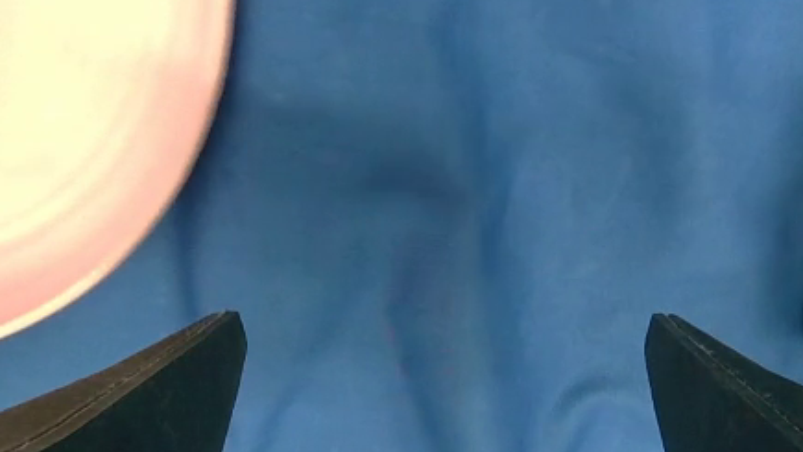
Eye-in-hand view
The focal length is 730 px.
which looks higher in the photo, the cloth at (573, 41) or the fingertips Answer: the cloth at (573, 41)
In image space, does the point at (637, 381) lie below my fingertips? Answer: yes
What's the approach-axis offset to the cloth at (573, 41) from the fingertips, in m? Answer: 0.07 metres
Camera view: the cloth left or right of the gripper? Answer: right
